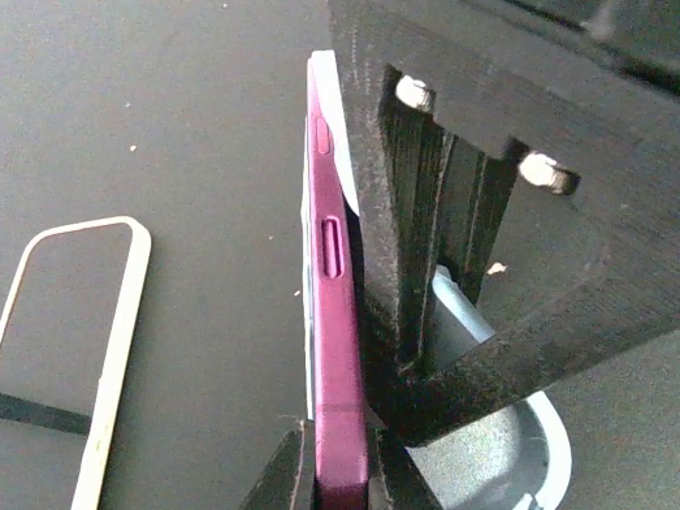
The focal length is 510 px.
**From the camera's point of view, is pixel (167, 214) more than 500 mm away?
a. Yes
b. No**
b

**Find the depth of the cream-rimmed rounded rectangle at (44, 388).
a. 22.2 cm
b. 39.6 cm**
a

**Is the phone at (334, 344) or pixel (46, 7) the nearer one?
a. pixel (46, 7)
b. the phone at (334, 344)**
b

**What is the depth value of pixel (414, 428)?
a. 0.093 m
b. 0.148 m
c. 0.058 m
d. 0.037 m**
a

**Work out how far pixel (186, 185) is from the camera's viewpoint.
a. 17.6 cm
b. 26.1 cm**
b

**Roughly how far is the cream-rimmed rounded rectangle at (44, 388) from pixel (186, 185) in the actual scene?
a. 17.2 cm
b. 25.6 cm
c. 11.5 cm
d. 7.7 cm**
c

